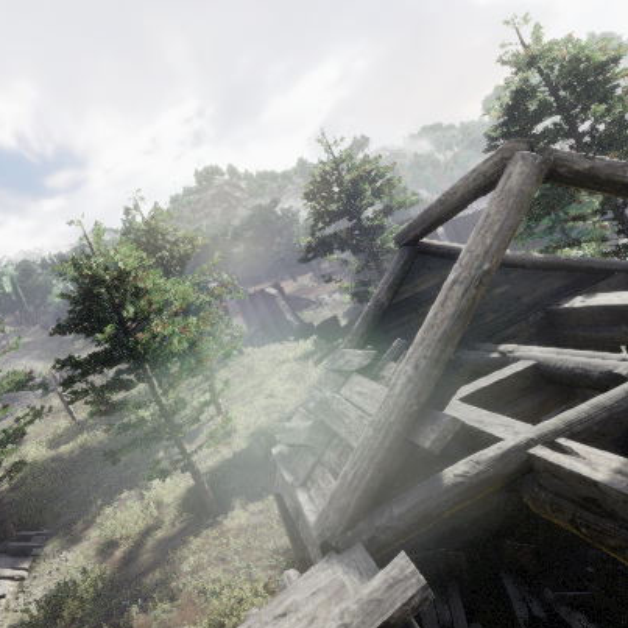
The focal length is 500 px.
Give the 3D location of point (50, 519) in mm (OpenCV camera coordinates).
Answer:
(-10373, 8055, 18684)

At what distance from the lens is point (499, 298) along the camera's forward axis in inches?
453

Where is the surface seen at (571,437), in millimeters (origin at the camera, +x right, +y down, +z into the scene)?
(2802, 1355, 6147)

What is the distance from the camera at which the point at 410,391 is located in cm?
586

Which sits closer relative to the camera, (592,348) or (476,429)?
(476,429)

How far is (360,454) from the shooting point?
581cm

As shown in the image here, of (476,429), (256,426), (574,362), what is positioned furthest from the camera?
(256,426)

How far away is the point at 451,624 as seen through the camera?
30.6 ft

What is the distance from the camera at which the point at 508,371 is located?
8.62 m

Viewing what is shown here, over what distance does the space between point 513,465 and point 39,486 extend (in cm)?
2416

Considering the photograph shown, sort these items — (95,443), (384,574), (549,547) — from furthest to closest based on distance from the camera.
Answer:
1. (95,443)
2. (549,547)
3. (384,574)

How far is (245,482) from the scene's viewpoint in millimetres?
16997

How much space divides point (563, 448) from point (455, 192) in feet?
13.4

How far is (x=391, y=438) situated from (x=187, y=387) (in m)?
30.0

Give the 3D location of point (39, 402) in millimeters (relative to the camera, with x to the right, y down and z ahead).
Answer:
(-25605, 8283, 43637)

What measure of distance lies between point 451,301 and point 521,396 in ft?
10.8

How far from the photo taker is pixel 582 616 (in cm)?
887

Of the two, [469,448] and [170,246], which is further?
[170,246]

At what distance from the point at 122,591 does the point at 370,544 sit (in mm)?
10485

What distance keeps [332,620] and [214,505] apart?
1190cm

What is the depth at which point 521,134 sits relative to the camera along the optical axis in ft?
56.9

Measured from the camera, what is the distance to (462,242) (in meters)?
42.9

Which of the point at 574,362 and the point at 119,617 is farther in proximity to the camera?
the point at 119,617
